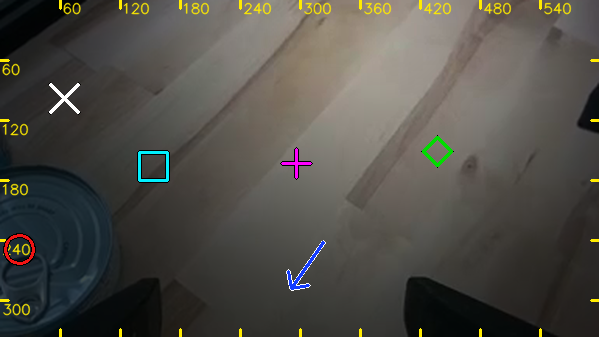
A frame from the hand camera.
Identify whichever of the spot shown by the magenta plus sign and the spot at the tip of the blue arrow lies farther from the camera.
spot shown by the magenta plus sign

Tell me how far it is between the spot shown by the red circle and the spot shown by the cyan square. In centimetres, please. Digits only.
9.0

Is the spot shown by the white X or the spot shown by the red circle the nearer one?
spot shown by the red circle

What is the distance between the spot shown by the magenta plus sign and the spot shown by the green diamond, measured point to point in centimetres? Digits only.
8.8

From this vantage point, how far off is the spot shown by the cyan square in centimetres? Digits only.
28.2

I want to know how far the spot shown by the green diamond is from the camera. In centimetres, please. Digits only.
31.8

